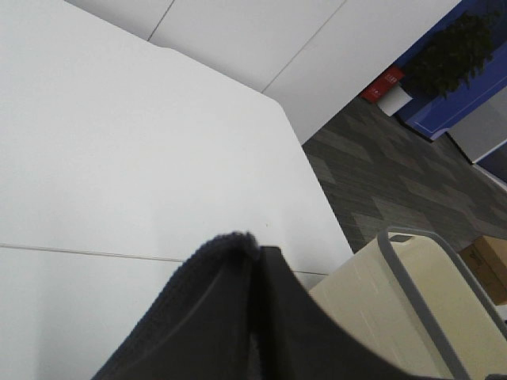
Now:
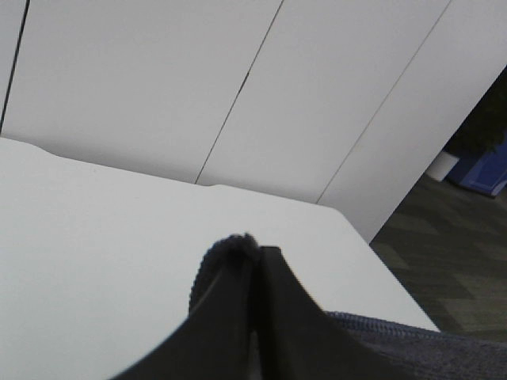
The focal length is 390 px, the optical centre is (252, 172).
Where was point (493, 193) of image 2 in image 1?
[431, 138]
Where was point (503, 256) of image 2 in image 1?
[420, 191]
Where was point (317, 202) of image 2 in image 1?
[263, 91]
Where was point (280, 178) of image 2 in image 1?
[232, 58]
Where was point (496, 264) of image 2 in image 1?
[411, 196]
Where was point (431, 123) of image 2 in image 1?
[383, 40]
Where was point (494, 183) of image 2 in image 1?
[436, 128]
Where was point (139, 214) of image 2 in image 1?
[86, 49]
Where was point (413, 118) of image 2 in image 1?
[369, 30]
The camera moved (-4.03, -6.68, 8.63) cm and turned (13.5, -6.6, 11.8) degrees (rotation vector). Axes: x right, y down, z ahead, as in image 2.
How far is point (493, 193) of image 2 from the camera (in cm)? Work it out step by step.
Same point in image 1: (431, 138)
Lens distortion: small
Corrected for the turn = (431, 138) rotated by (-13.5, 6.6, -11.8) degrees = (486, 188)
Shift in x = 486 - 493 = -7 px, too small to triangulate
Depth ≈ 580.8 cm
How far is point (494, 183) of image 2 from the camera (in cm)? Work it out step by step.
Same point in image 1: (436, 128)
Lens distortion: small
Corrected for the turn = (436, 128) rotated by (-13.5, 6.6, -11.8) degrees = (488, 176)
Shift in y = 176 - 183 = -7 px, too small to triangulate
Depth ≈ 569.0 cm
